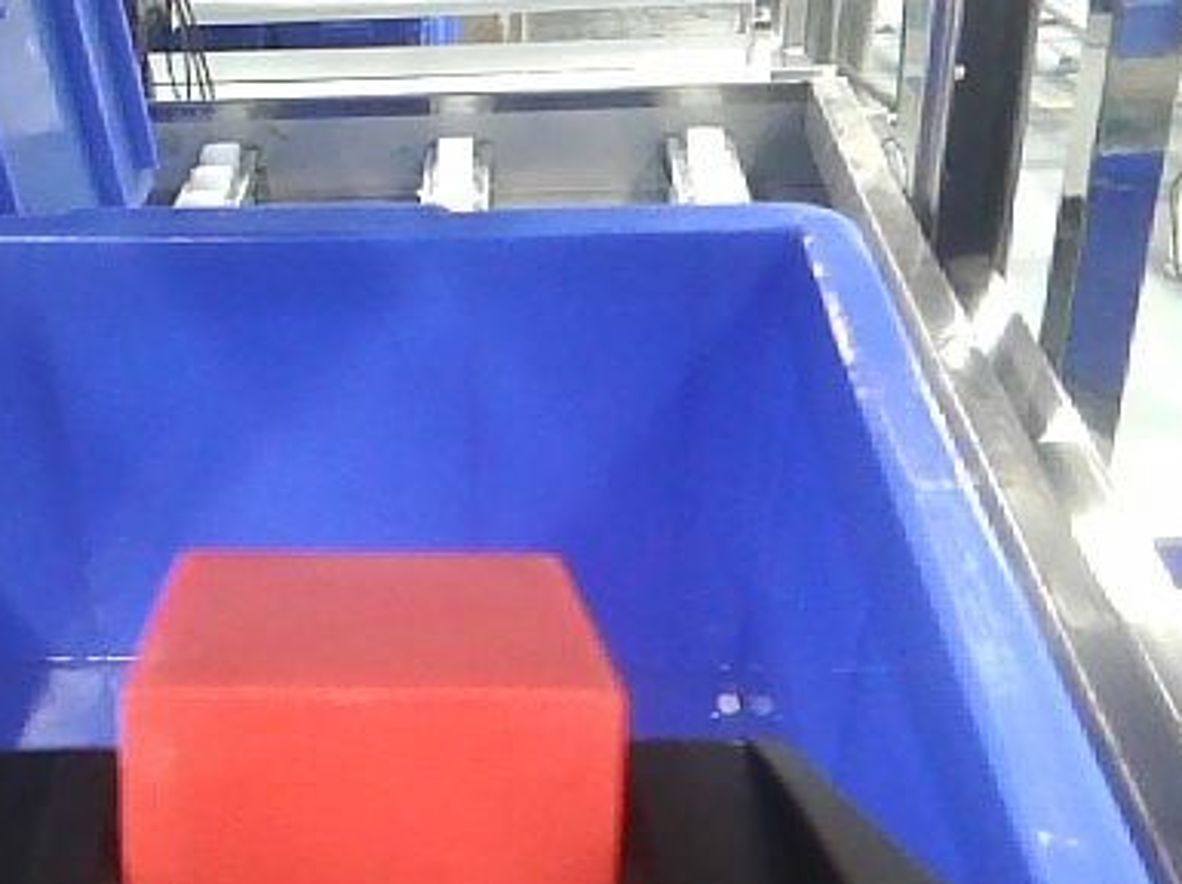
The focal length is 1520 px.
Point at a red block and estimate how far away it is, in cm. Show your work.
Pixel: (376, 741)
Edge pixels: (124, 842), (618, 842)
Apparent span = 618 − 124 = 494 px
Real span ≈ 3.4 cm
Distance from the camera = focal length × real span / apparent span = 1520 × 3.4 / 494 = 10.5 cm
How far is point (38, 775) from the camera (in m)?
0.11
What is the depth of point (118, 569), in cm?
53.7
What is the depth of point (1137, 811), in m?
0.45
